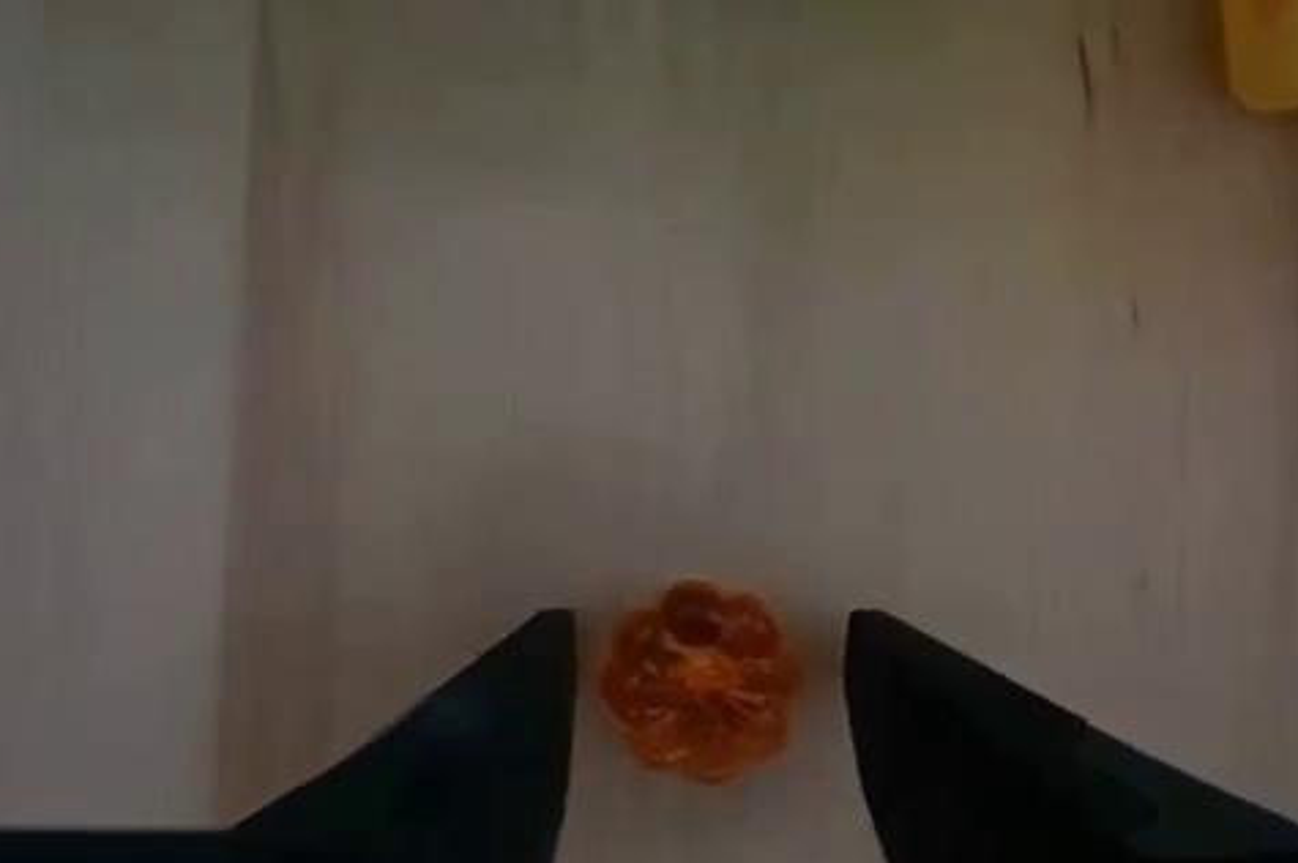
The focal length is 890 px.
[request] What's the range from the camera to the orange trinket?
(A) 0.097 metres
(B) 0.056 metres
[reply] A
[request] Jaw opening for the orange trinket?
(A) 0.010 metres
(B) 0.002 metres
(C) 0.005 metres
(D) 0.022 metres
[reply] D
